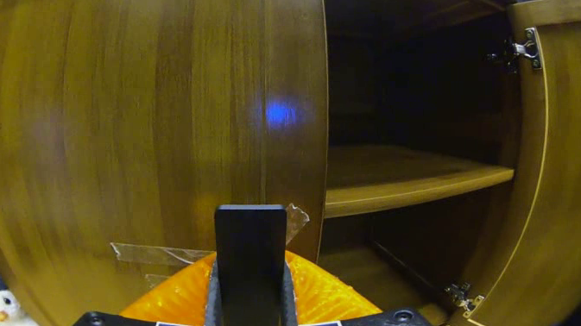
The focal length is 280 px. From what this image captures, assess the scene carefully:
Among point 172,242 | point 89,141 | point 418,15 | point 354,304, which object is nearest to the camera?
point 354,304

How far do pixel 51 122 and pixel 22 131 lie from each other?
0.084ft

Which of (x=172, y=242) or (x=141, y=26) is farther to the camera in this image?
(x=172, y=242)

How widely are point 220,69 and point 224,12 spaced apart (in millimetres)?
32

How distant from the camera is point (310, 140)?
0.131m

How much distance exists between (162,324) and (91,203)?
92 mm

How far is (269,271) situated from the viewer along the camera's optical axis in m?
0.119

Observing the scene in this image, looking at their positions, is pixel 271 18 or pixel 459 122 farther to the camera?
pixel 459 122

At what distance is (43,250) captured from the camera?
0.120 m

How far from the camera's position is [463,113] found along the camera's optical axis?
1.002 feet

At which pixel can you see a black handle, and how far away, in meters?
(249,276), 0.118 meters

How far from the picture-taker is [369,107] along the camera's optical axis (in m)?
0.476

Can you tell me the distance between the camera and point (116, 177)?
4.73 inches

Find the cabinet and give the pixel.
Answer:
(395,78)

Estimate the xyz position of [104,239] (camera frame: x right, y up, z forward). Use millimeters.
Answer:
(-104, -54, 128)

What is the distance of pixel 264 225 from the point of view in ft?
0.381

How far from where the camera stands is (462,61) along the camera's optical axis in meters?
0.288

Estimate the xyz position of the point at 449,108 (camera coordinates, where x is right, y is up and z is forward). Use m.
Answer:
(0.222, 0.077, 0.330)

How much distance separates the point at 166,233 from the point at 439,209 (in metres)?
0.373

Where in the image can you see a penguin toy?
[3, 319]
